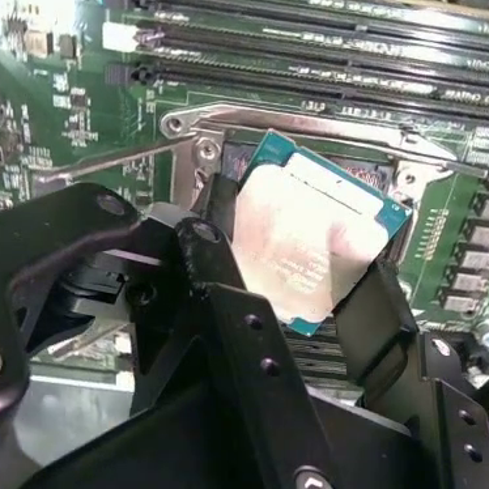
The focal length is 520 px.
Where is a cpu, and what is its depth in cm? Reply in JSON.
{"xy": [305, 238], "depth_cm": 14.3}
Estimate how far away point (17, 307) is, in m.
0.081
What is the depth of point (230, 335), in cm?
8.2
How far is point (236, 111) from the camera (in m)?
0.171
